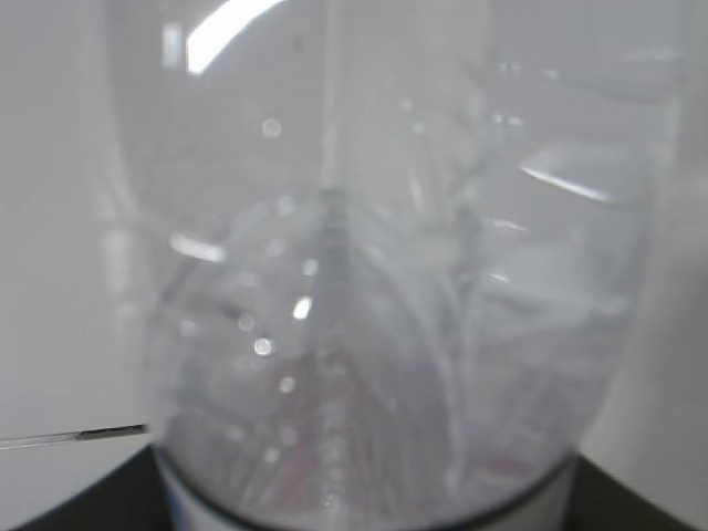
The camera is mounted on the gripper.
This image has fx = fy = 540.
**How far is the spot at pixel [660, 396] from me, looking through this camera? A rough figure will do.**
20 cm

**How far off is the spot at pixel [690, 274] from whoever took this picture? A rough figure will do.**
18 cm

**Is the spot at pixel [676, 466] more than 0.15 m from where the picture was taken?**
Yes

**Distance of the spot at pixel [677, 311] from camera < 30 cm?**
Yes

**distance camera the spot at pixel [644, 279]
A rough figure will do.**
20 cm

